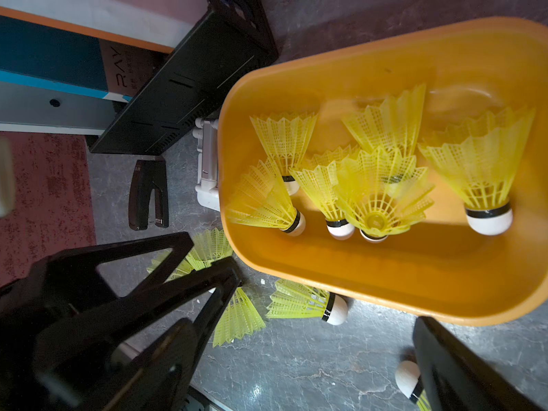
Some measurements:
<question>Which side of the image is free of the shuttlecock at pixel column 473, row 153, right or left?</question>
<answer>Left.</answer>
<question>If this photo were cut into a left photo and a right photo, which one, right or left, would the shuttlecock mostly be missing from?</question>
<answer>Left.</answer>
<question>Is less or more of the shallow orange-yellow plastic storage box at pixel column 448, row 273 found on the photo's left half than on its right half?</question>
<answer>Less.</answer>
